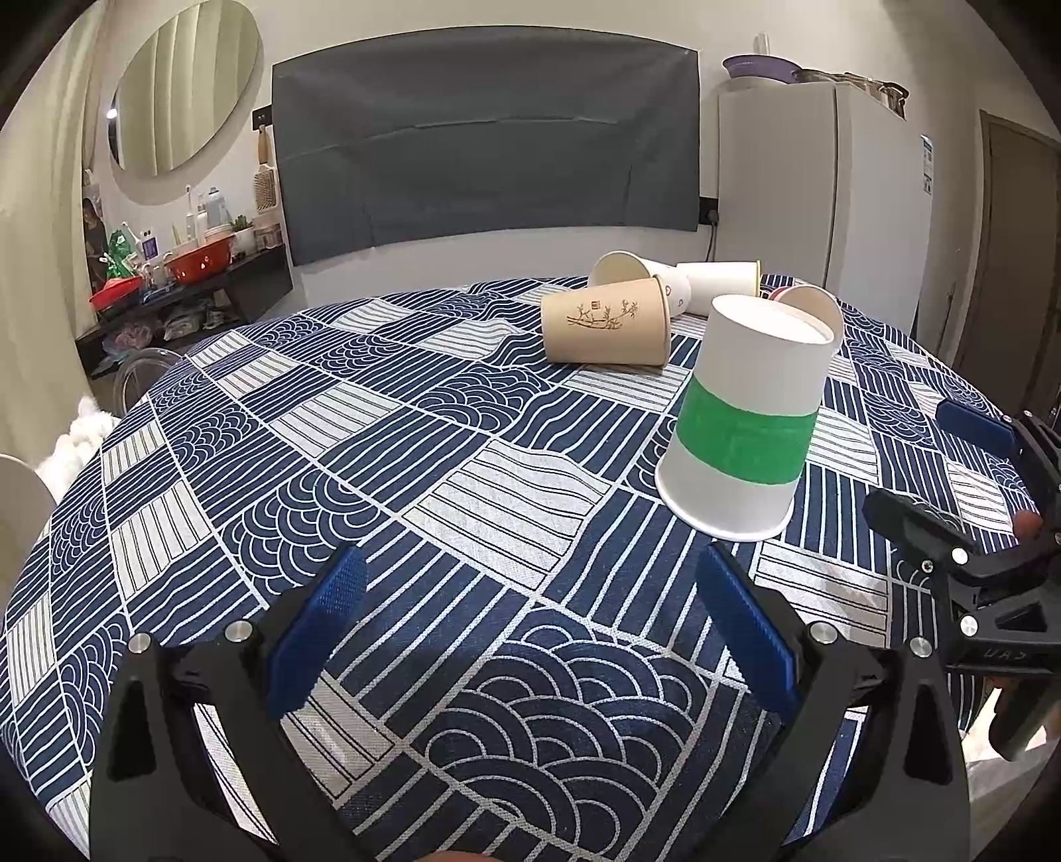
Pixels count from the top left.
will need to grip the tan cup @ (605, 324), how wide is it
No need to be exact. Tell me briefly.

For the tan cup @ (605, 324), the width is 0.05 m.

between the tan cup @ (605, 324) and the green-banded white paper cup @ (731, 465) which is further from camera
Answer in a sentence.

Of the pair the tan cup @ (605, 324) and the green-banded white paper cup @ (731, 465), the one farther out is the tan cup.

What distance separates the white fridge @ (823, 178) from the camera? No need to be exact. Answer in a sentence.

Along the camera's viewing axis, the white fridge @ (823, 178) is 0.59 m out.

